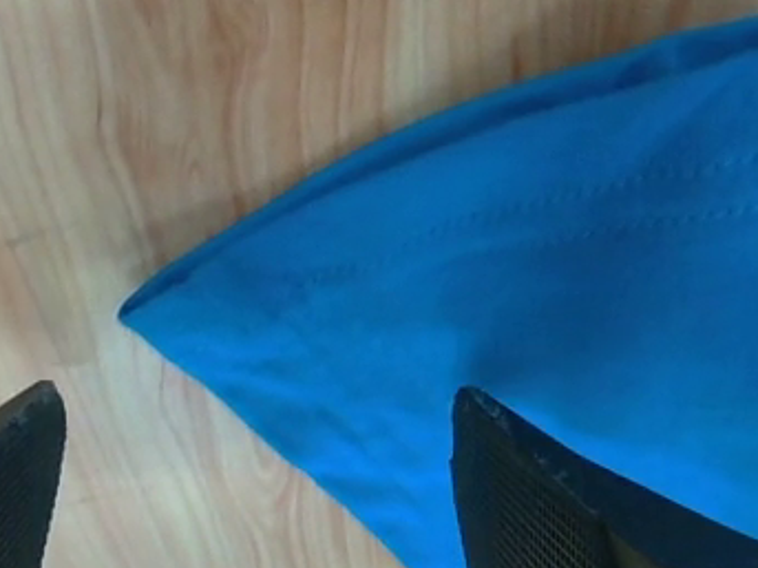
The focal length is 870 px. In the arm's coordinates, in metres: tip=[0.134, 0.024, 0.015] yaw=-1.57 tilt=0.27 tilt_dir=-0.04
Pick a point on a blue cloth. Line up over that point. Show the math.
Blue cloth: at (679, 242)
Going straight down, the gripper lands at: (253, 385)
Error right in the picture ≈ 0.068 m
Error up in the picture ≈ 0.032 m
Picture right, in the arm's axes = (cos(yaw), sin(yaw)) = (cos(-1.57), sin(-1.57)) = (0.001, -1.000)
Picture up, in the arm's axes = (-sin(yaw), cos(yaw)) = (1.000, 0.001)
Move = error right × picture right + error up × picture up = 0.068 × (0.001, -1.000) + 0.032 × (1.000, 0.001) = (0.032, -0.068) m
Goal = tip + move = (0.134, 0.024) + (0.032, -0.068) = (0.166, -0.044) m
Length of the move = √(0.032² + (-0.068)²) = 0.075 m
Lined up already (within 0.02 m)? 0.075 ≥ 0.02, so no
